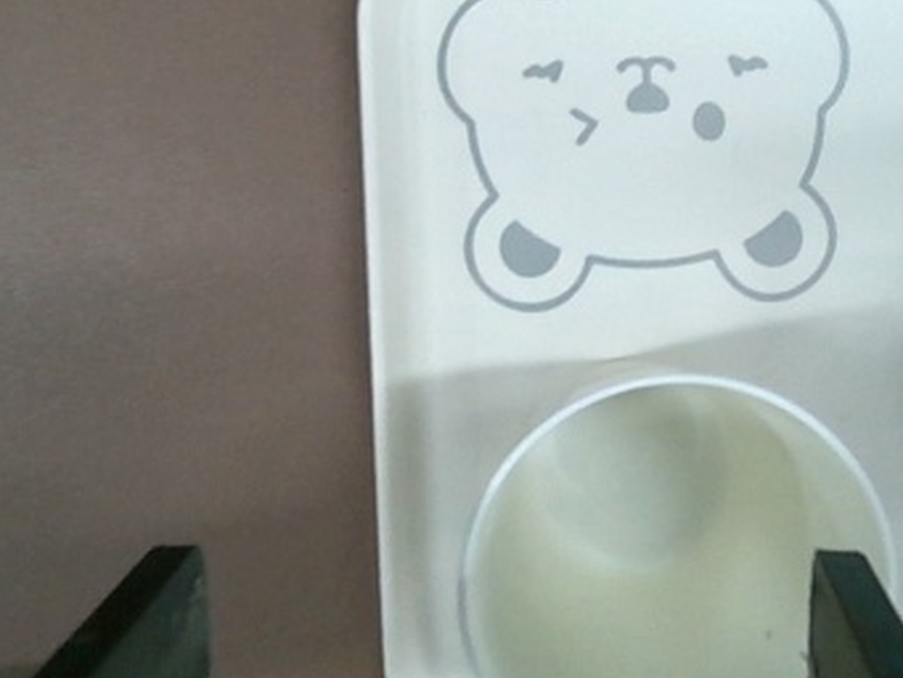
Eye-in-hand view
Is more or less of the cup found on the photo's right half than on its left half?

More

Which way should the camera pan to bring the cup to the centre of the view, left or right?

Right

